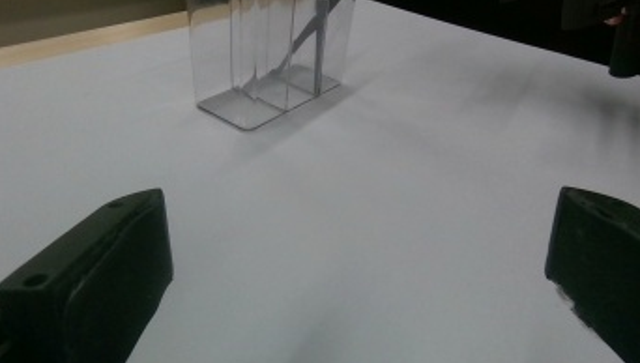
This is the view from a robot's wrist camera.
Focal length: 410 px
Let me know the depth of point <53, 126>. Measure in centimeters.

27 cm

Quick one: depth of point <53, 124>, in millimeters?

276 mm

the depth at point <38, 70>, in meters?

0.33 m

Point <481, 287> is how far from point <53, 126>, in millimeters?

287 mm

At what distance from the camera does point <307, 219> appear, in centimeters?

23 cm

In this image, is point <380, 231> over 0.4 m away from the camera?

no

